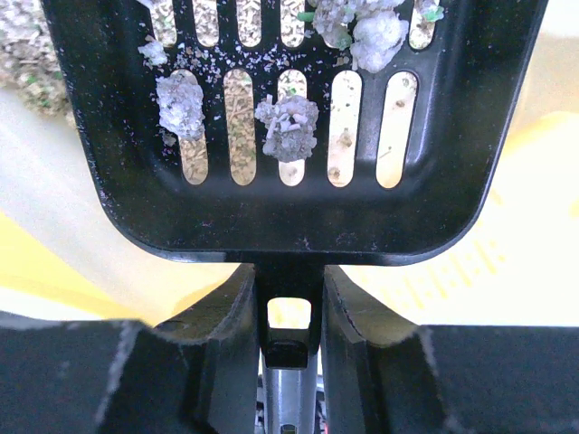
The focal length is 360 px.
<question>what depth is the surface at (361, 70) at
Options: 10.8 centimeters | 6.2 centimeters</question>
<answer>10.8 centimeters</answer>
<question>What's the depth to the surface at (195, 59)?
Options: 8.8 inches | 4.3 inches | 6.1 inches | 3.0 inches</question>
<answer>4.3 inches</answer>
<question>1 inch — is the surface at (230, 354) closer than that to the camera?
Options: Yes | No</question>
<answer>No</answer>
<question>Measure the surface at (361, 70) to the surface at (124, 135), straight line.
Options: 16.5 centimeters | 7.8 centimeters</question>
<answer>7.8 centimeters</answer>
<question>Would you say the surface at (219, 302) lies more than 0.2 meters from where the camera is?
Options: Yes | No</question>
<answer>No</answer>
